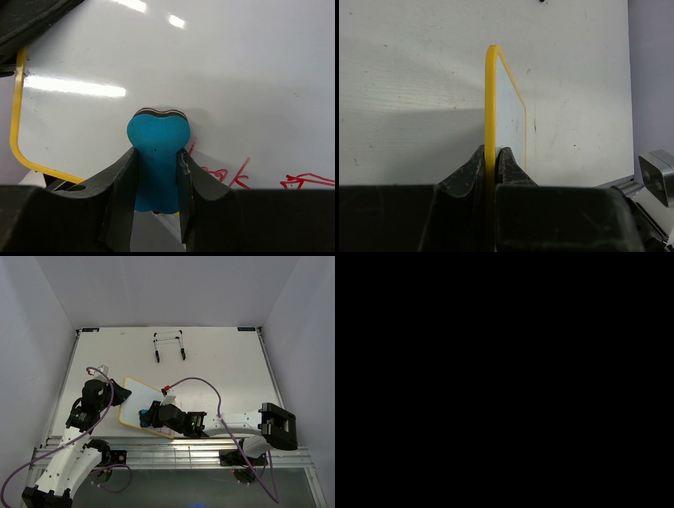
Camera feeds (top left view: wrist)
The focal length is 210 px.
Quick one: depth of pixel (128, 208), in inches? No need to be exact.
5 in.
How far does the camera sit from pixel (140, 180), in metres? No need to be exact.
0.14 m.
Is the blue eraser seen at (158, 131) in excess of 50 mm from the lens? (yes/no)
Yes.
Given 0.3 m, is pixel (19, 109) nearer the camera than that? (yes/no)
Yes.
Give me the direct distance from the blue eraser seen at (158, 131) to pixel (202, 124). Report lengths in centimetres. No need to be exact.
3 cm.
